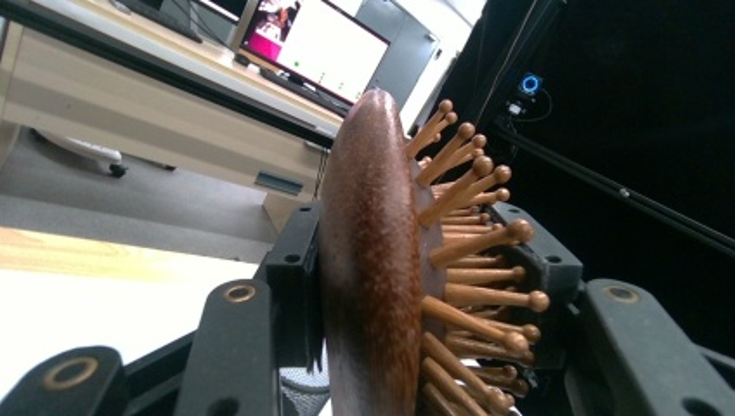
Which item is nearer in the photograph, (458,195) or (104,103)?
(458,195)

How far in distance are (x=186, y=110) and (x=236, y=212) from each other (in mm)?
823

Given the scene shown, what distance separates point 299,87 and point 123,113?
2.404 feet

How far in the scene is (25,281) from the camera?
33.7cm

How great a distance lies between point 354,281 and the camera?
6.8cm

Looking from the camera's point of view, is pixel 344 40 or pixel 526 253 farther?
pixel 344 40

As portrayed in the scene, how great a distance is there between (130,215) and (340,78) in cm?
111.4

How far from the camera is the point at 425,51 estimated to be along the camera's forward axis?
5.12m

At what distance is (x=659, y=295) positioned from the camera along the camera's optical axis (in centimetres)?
105.4

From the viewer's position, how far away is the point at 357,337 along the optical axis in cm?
6.6

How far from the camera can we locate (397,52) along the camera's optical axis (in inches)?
197.28

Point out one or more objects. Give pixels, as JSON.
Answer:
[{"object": "bristle pins", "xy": [472, 241]}]

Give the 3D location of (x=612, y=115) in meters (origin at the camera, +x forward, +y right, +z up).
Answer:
(1.222, 0.798, 0.304)

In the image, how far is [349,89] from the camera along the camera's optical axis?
1875 mm

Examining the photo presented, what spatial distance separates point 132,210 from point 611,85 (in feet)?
6.18

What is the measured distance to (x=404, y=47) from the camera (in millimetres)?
5014

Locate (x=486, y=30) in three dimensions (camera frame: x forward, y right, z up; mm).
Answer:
(1364, 428, 648)
